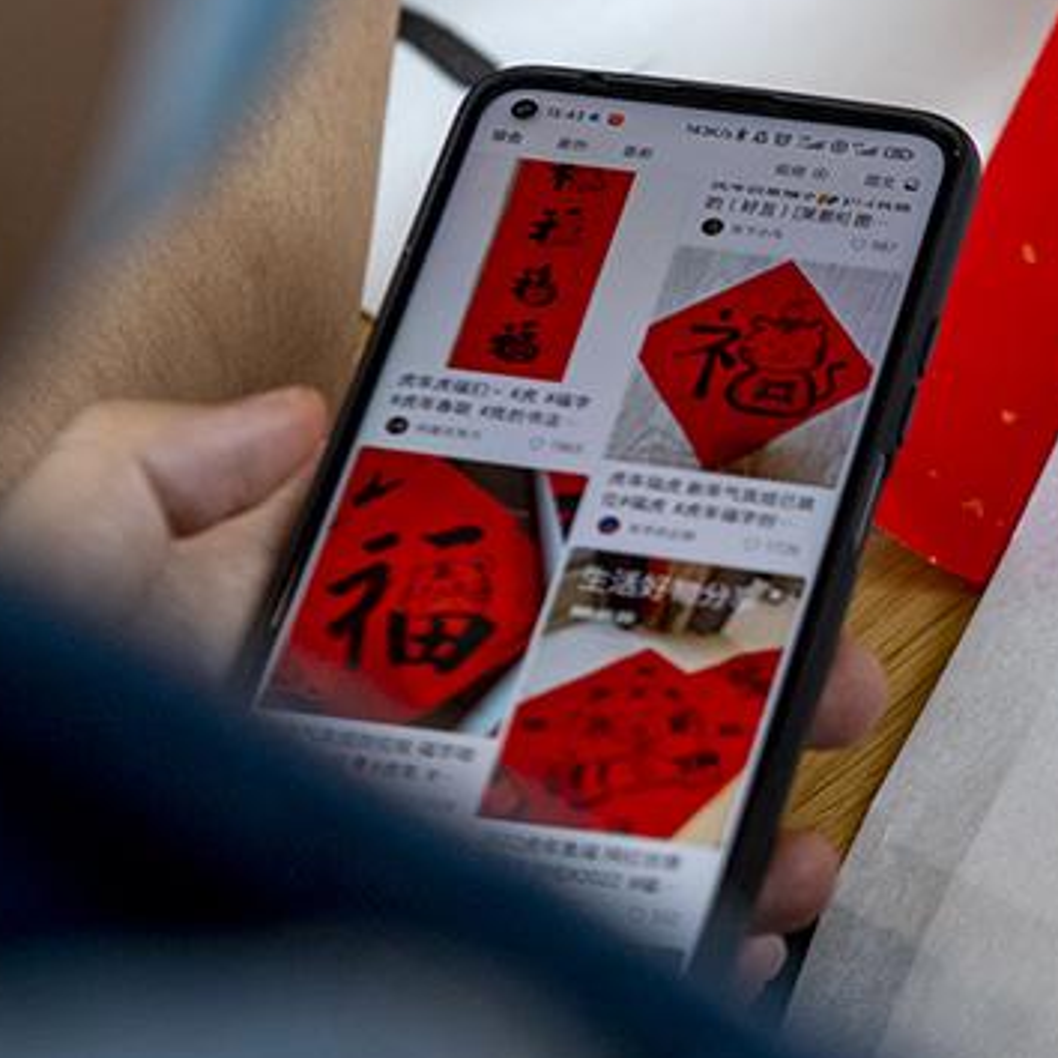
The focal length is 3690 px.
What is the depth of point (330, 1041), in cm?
38.7
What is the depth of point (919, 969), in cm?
58.4
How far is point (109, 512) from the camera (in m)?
0.58
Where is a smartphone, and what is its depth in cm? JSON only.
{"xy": [623, 479], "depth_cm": 59.2}
